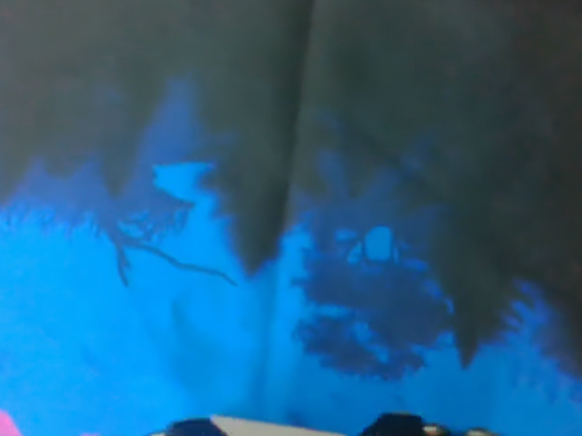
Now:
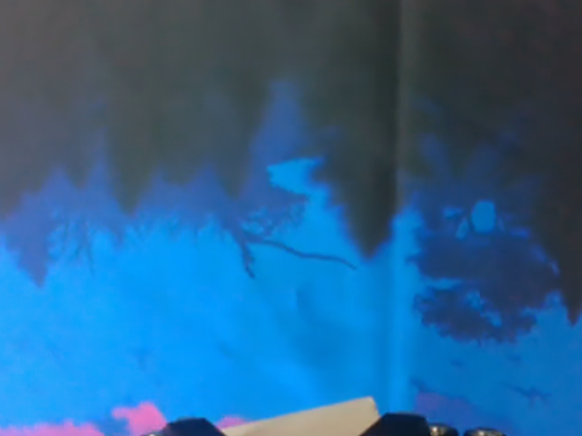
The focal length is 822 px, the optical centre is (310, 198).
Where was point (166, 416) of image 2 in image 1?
[22, 425]
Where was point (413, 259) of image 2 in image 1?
[298, 282]
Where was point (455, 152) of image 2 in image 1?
[353, 172]
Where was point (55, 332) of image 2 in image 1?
out of view
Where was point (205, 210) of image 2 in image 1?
[82, 208]
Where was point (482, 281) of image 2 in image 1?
[371, 313]
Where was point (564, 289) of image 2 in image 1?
[458, 330]
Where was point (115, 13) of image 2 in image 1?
out of view
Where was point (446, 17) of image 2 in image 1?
[353, 30]
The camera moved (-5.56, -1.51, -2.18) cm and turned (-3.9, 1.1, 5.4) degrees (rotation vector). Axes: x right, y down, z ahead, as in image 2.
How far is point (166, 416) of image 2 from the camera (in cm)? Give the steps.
Match in image 1: (22, 425)
Lens distortion: small
With the camera's turn undone = (22, 425) rotated by (3.9, -1.1, -5.4) degrees = (29, 394)
Disparity in x = 29 - 166 = -137 px
Pixels from centre = 29 - 310 = -281 px
Depth = (focal length * move right - pixels from centre * move ahead) / disparity = (822 * (-5.56) - (-281) * (-2.18)) / (-137) = (-4570.32 - 612.58) / (-137) = -5182.9 / (-137) = 37.8 cm
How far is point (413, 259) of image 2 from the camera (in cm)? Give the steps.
Match in image 1: (298, 282)
Lens distortion: small
With the camera's turn undone = (298, 282) rotated by (3.9, -1.1, -5.4) degrees = (288, 227)
Disparity in x = 288 - 413 = -125 px
Pixels from centre = 288 - 310 = -22 px
Depth = (focal length * move right - pixels from centre * move ahead) / disparity = (822 * (-5.56) - (-22) * (-2.18)) / (-125) = (-4570.32 - 47.96) / (-125) = -4618.28 / (-125) = 36.9 cm
